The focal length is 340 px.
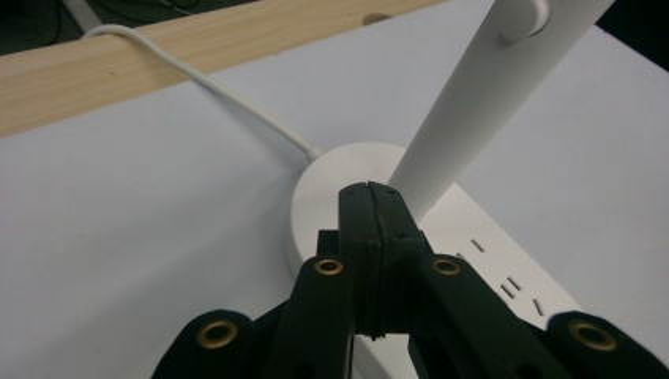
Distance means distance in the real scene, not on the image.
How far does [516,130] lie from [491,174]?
59 millimetres

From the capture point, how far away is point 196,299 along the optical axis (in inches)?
6.37

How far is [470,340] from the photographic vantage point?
52 mm

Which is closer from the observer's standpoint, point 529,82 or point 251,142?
point 529,82

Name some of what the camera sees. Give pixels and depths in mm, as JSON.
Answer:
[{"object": "wooden strip", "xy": [156, 63], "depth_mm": 260}]

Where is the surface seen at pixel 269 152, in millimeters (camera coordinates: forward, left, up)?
(214, 41, 23)

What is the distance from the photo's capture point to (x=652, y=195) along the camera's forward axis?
0.869 feet

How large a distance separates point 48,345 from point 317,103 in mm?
196

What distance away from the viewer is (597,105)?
0.314 metres

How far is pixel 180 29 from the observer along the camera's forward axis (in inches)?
11.26

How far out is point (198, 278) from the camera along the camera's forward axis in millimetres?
167

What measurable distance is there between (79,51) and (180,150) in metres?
0.139

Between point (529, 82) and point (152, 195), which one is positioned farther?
point (152, 195)

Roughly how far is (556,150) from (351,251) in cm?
26.1

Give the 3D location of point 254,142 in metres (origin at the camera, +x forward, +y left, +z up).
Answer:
(0.216, 0.050, 0.030)

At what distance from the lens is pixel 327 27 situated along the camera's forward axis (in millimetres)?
325

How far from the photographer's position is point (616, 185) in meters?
0.263

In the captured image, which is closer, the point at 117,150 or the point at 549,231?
the point at 117,150
